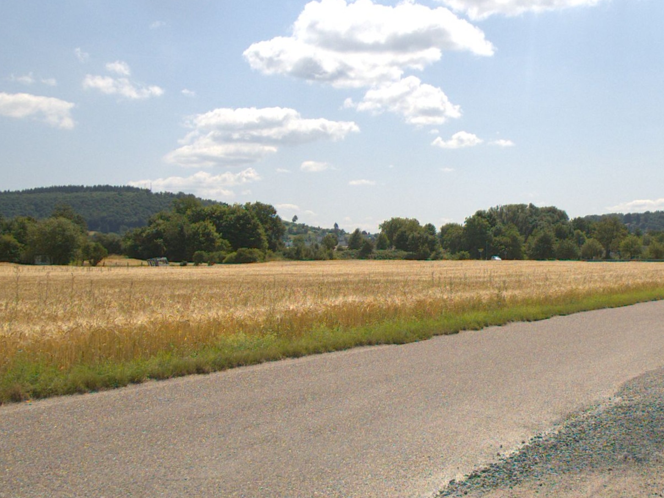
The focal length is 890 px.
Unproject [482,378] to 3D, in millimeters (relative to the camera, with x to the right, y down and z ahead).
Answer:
(1756, 1444, 10241)

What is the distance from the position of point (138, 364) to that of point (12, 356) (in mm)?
1523

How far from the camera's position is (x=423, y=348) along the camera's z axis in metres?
13.5

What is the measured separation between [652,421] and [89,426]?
4.85 m

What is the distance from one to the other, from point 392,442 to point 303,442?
2.33 ft

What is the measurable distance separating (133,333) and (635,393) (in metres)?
6.46

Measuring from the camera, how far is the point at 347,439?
710 centimetres

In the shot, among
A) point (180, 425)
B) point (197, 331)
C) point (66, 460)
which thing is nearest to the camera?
point (66, 460)

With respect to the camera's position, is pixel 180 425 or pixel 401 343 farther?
pixel 401 343

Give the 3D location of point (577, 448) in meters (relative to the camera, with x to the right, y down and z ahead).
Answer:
(1.89, 1.46, 6.71)

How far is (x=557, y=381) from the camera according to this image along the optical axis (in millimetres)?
10200

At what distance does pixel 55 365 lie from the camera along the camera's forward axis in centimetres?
1073

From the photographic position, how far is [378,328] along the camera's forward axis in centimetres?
1585

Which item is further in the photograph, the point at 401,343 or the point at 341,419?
the point at 401,343

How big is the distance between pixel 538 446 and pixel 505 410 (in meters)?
1.61

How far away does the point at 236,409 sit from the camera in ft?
27.1

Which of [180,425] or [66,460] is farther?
[180,425]

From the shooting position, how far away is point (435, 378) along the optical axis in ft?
33.6

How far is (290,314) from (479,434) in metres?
7.78

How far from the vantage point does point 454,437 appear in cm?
734

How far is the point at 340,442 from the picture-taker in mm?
6878

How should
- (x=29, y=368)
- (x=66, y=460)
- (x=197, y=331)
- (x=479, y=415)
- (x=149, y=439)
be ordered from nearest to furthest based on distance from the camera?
(x=66, y=460) < (x=149, y=439) < (x=479, y=415) < (x=29, y=368) < (x=197, y=331)

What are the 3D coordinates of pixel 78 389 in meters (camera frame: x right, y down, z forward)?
(-2.56, 1.37, 9.24)
